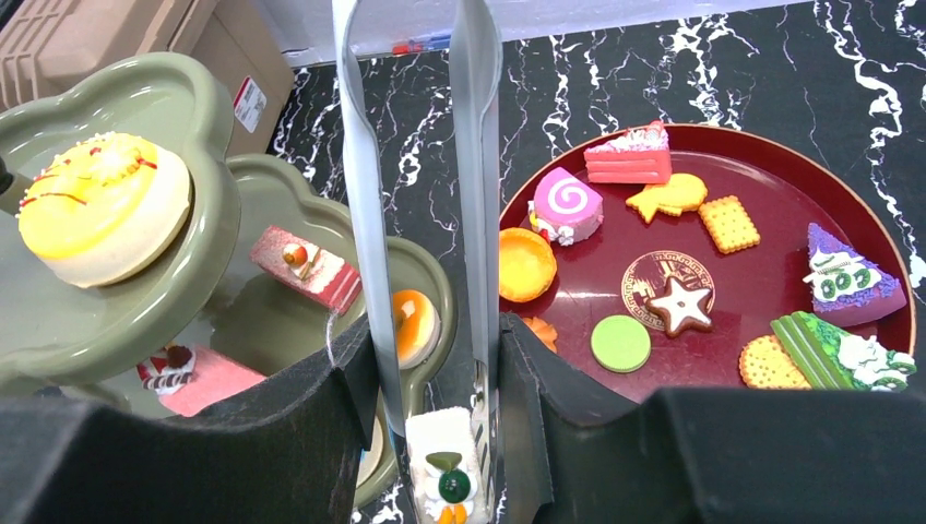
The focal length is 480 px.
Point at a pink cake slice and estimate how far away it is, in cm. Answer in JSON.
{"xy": [322, 278], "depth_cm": 27.6}
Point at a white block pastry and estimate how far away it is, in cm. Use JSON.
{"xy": [438, 430], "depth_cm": 12.5}
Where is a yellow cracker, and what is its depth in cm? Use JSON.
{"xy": [731, 228], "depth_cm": 38.0}
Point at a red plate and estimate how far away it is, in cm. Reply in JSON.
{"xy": [615, 266], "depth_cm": 40.1}
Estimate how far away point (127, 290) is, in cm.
19.4
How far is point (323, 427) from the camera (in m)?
0.078
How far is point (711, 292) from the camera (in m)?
0.364
